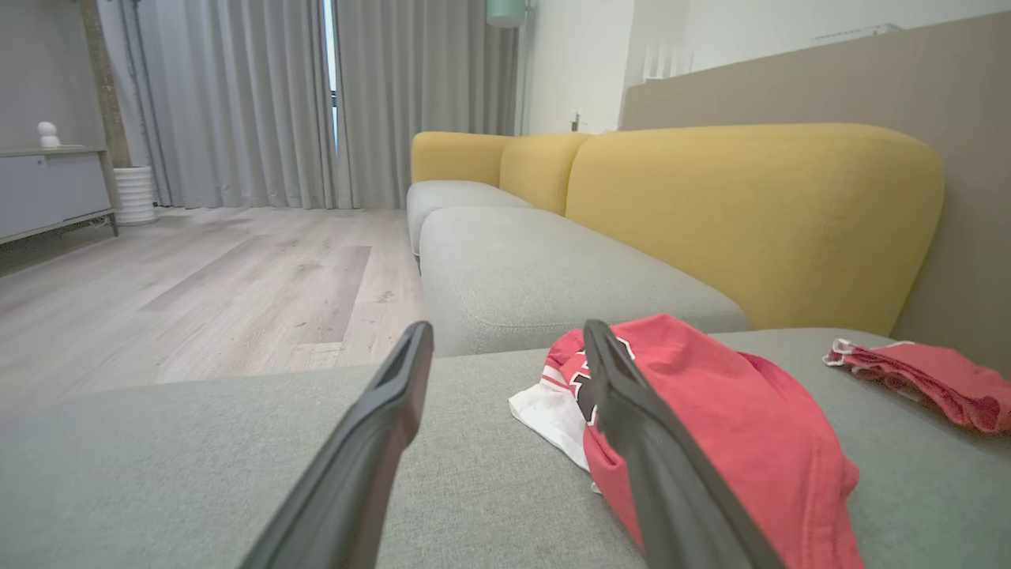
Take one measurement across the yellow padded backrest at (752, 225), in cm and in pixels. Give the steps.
Actual span: about 41.7 cm
Opposite edges: (748, 319), (758, 125)
Apparent span = sqrt((758 - 748)^2 + (319 - 125)^2) = 194 px
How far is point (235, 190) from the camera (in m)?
3.067
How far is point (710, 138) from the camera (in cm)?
91.7
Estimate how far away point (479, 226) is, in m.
1.131
